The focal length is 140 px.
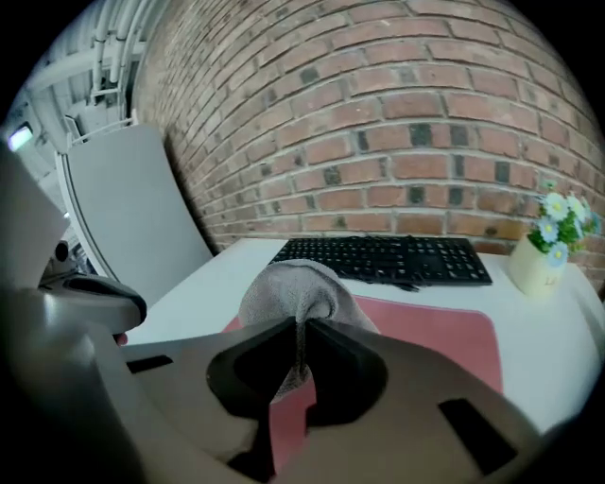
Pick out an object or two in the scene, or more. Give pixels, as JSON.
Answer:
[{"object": "red brick wall", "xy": [397, 114]}]

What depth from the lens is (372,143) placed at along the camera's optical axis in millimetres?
225

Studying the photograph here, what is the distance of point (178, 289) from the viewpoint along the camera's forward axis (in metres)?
0.37

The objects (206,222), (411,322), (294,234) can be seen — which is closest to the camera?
(411,322)

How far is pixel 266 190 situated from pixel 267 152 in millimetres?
112

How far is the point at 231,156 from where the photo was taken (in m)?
0.40

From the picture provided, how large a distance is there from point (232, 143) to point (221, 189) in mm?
203

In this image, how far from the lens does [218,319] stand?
23.7 centimetres

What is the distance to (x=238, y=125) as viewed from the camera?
321mm

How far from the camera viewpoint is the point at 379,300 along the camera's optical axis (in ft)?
0.64

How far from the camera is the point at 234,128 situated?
0.33m

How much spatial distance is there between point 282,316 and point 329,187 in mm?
297

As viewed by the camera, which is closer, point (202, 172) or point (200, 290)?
point (200, 290)

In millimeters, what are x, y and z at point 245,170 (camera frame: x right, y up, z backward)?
(-185, 242, -406)

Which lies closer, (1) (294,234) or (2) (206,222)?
(1) (294,234)

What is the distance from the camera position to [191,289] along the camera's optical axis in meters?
0.35

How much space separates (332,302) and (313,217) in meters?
0.31

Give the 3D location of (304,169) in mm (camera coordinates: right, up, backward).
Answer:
(4, 187, -322)
